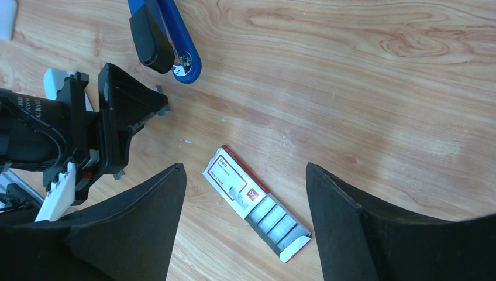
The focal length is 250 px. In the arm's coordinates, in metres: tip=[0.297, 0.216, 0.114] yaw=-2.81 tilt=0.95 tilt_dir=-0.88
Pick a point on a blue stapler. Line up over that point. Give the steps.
Blue stapler: at (155, 20)
Going straight down, the gripper lands at: (292, 155)
Gap right in the image ≈ -0.123 m
Gap up in the image ≈ 0.134 m
Image right, in the arm's axes = (cos(yaw), sin(yaw)) = (cos(-2.81), sin(-2.81)) = (-0.946, -0.326)
Image up, in the arm's axes = (-sin(yaw), cos(yaw)) = (0.326, -0.946)
Move = gap right × image right + gap up × image up = -0.123 × (-0.946, -0.326) + 0.134 × (0.326, -0.946) = (0.160, -0.087) m
New position = tip + move = (0.297, 0.216) + (0.160, -0.087) = (0.457, 0.129) m
Distance to move = √(0.160² + (-0.087)²) = 0.182 m
Lined up already (within 0.02 m)? 0.182 ≥ 0.02, so no
